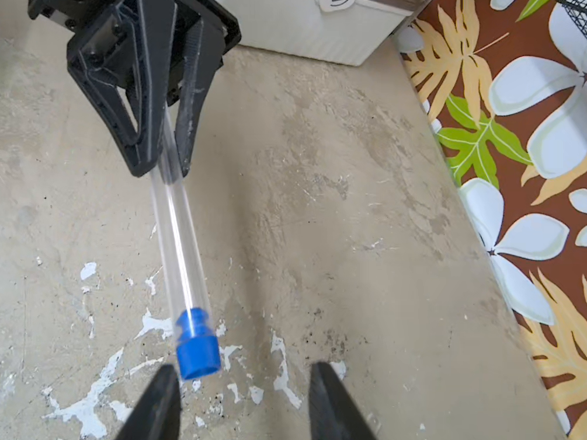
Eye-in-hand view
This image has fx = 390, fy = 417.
(1) Figure out whether the blue stopper at <197, 342> lies left or right of the hand.
Solution: left
(2) Along the line the hand is pointing, how far ahead of the fingertips does the blue stopper at <197, 342> lie?
Solution: 3.2 centimetres
